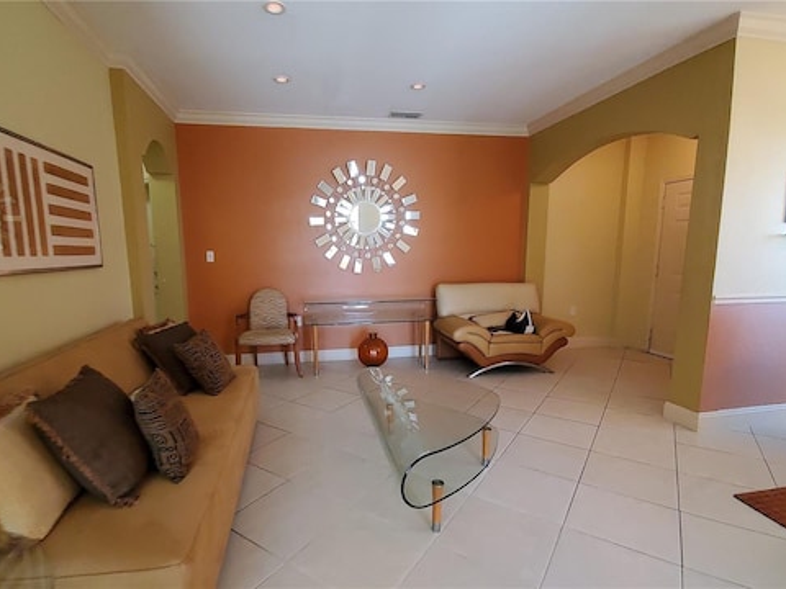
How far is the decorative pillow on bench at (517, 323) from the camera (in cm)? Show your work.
Opposite edges: (503, 325), (534, 325)
Physical size ≈ 31.4 cm
Size in pixels = 534 - 503 = 31 px
Focal length ≈ 400 px
Depth = focal length * physical size / size in pixels = 400 * 31.4 / 31 = 405.2 cm
